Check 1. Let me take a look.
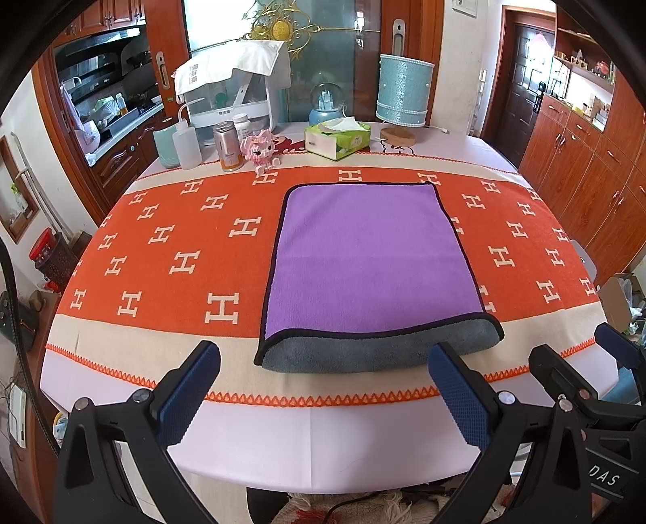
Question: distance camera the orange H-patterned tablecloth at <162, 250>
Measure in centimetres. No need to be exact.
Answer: 37 cm

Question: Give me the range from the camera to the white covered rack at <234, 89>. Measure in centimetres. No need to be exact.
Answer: 51 cm

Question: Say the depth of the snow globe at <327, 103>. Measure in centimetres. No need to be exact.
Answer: 56 cm

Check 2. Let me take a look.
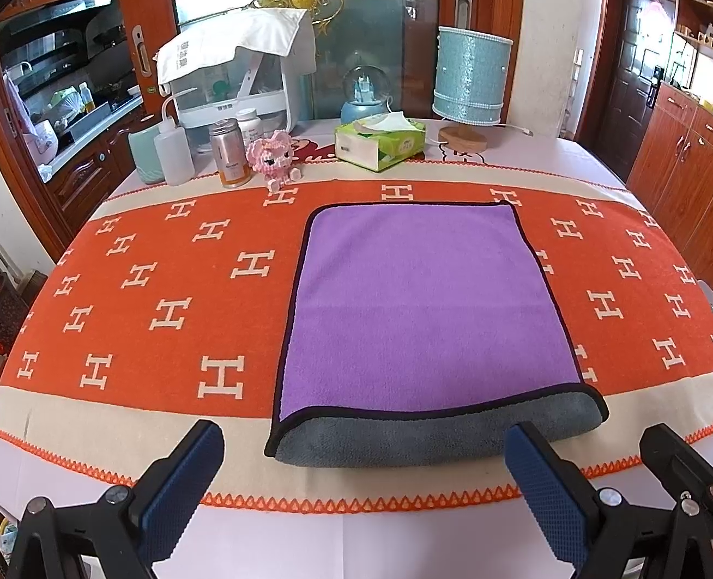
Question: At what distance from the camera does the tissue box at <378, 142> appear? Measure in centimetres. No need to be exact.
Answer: 49 cm

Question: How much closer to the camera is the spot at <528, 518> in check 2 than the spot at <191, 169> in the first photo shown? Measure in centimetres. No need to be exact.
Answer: 35 cm

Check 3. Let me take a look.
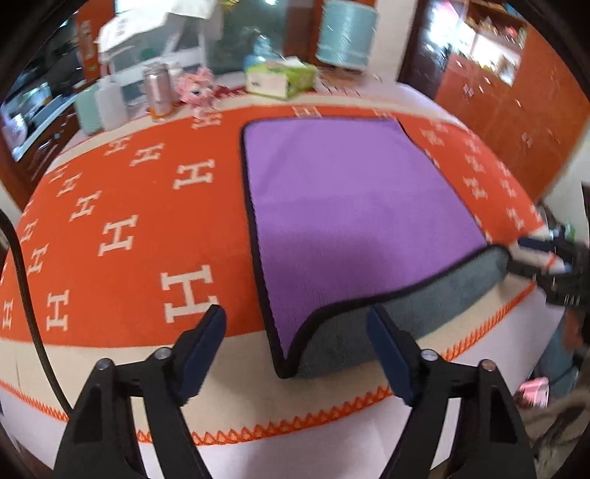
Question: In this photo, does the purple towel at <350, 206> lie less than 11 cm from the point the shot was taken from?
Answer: no

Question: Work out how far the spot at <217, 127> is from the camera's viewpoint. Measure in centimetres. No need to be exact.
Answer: 31 cm

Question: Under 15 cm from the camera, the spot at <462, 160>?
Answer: no

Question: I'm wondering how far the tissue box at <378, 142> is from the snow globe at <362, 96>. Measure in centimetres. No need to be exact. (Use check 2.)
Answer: 20 cm

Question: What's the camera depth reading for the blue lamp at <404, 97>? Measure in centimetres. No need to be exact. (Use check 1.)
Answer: 46 cm

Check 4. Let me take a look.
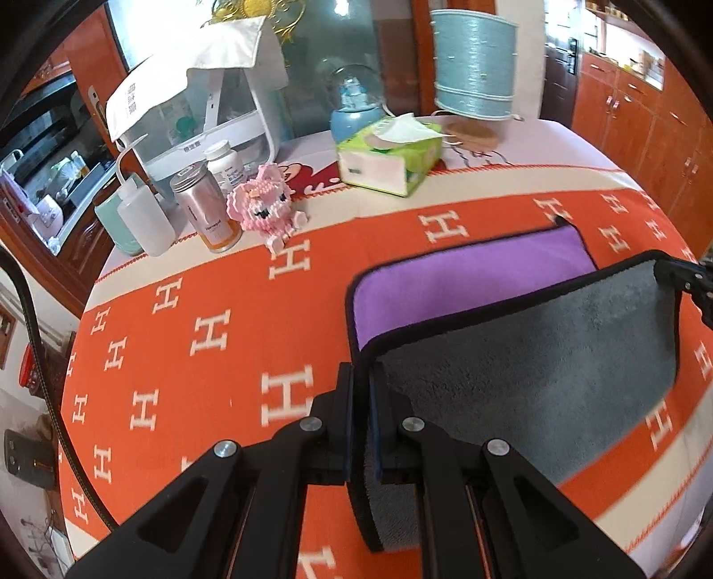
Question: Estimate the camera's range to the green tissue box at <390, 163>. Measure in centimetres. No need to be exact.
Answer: 29 cm

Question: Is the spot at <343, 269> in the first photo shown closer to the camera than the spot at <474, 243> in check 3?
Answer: no

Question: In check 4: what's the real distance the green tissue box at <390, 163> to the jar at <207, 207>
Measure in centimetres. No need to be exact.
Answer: 22 cm

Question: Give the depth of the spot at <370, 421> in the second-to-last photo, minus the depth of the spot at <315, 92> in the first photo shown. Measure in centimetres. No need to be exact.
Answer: -41 cm

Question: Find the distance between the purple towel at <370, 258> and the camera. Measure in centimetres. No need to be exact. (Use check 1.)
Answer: 34 cm

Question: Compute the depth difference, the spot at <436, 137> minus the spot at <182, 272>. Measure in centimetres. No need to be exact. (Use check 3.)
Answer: 20 cm

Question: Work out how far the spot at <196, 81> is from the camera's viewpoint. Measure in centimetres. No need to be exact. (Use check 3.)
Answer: 28 cm

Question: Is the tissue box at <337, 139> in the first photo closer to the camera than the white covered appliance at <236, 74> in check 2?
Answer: yes

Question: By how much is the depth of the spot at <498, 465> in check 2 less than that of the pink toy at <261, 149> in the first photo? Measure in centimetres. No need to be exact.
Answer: 23 cm

